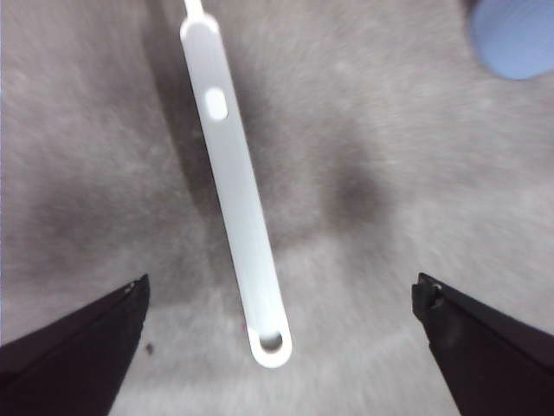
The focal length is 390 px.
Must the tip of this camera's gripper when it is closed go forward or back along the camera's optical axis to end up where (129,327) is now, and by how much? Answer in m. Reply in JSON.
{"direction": "back", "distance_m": 0.018}

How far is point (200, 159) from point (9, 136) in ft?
0.290

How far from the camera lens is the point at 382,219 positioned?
212mm

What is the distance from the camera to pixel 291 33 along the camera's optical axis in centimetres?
22.2

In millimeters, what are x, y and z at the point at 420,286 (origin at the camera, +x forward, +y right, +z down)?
(130, 45, 26)

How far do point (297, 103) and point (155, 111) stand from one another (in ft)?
0.245

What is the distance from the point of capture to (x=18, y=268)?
0.581 ft

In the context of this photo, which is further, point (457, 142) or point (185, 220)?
point (457, 142)

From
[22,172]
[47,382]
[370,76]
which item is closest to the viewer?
[47,382]

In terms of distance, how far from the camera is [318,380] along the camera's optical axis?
0.632ft

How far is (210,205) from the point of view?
0.648 ft

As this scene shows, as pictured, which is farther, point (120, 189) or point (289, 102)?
point (289, 102)

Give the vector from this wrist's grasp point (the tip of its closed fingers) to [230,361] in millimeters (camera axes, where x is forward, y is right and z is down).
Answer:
(54, -25, 46)

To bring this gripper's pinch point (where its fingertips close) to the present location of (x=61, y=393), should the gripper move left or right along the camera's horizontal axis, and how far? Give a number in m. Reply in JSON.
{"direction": "left", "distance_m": 0.049}

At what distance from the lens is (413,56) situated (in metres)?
0.233

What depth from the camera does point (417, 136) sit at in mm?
225

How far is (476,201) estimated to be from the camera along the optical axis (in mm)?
225

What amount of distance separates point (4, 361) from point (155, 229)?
0.373 ft

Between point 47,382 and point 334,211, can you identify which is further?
point 334,211

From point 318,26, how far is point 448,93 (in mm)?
86

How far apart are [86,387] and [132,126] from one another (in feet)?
0.444

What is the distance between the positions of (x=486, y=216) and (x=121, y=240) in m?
0.196

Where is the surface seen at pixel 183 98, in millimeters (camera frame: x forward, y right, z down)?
(205, -52, -57)

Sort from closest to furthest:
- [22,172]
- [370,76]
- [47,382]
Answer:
[47,382]
[22,172]
[370,76]

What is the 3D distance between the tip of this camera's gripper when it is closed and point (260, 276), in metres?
0.054

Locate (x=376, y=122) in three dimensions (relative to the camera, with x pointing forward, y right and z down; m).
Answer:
(0.221, 0.052, -0.048)

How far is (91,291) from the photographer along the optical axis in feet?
0.592
